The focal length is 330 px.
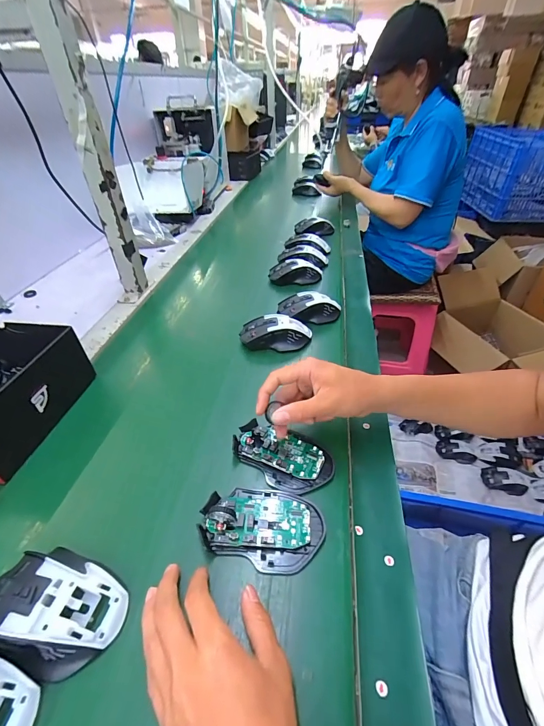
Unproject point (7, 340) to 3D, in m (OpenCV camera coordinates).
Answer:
(-0.423, -0.037, 0.533)

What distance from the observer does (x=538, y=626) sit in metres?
0.310

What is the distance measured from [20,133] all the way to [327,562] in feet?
2.921

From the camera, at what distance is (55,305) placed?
0.678 metres

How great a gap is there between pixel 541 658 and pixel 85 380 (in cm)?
60.0

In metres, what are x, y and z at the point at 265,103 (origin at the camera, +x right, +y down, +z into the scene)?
(-0.041, -1.581, 2.029)

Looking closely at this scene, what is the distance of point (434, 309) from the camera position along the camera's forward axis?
1.184 m

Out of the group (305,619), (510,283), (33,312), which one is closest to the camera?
(305,619)

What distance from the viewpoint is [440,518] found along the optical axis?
0.863 metres

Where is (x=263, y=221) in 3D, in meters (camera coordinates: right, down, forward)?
(-0.038, -0.607, 1.430)

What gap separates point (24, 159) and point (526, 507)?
142.9cm

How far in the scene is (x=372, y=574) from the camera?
0.293m

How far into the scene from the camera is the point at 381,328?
5.484 ft

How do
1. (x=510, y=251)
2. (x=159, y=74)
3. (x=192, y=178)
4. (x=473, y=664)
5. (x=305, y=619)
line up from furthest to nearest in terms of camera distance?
(x=510, y=251), (x=159, y=74), (x=192, y=178), (x=473, y=664), (x=305, y=619)

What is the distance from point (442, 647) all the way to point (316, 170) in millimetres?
1770

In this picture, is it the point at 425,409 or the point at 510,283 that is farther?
the point at 510,283

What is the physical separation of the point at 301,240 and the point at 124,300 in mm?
436

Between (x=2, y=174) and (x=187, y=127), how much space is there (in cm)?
76.5

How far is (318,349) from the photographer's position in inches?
21.54

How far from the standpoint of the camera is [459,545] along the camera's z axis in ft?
1.469

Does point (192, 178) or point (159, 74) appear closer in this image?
point (192, 178)

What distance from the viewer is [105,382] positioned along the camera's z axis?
51.1cm

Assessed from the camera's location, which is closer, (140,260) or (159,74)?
(140,260)
